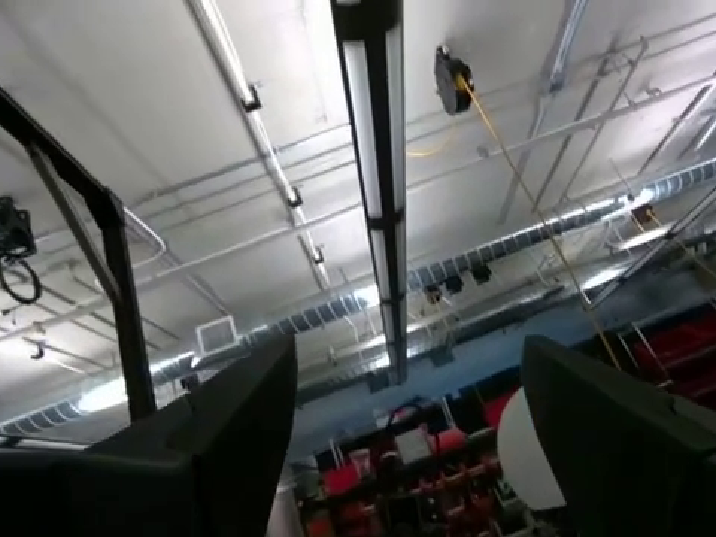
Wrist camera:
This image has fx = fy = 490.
Q1. What distance is the ceiling at 313,337 from the camera at?
A1. 5.14 m.

Q2. depth from camera for the surface at 710,214
A2. 5.14 m.

Q3. If I drew a straight line from the surface at 710,214 to the ceiling at 313,337, how long would it be?
A3. 4.50 m.

Q4. Distance of the surface at 49,379 relative to the surface at 712,158?
A4. 6.43 m.

